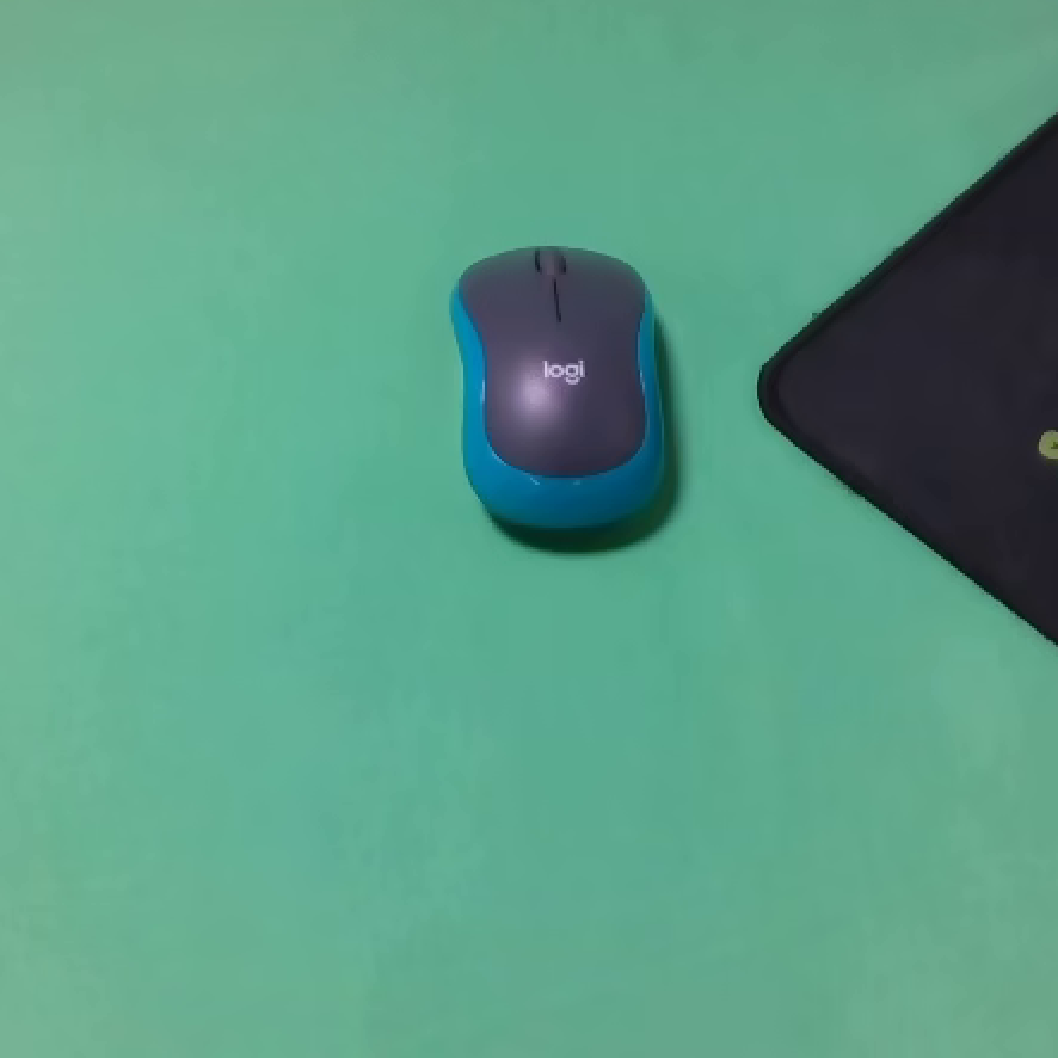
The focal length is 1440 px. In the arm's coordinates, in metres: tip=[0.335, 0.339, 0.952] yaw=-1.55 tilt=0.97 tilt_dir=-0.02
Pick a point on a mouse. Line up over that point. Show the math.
Mouse: at (552, 323)
Spot straight below the gripper: below the image
Error right in the image ≈ 0.022 m
Error up in the image ≈ 0.209 m
Image right, in the arm's axes = (cos(yaw), sin(yaw)) = (cos(-1.55), sin(-1.55)) = (0.021, -1.000)
Image up, in the arm's axes = (-sin(yaw), cos(yaw)) = (1.000, 0.021)
Move = error right · image right + error up · image up = 0.022 · (0.021, -1.000) + 0.209 · (1.000, 0.021) = (0.209, -0.018) m
Target = tip + move = (0.335, 0.339) + (0.209, -0.018) = (0.544, 0.321) m
Distance to move = √(0.209² + (-0.018)²) = 0.210 m
Lined up before moving (within 0.02 m)? 0.210 ≥ 0.02, so no
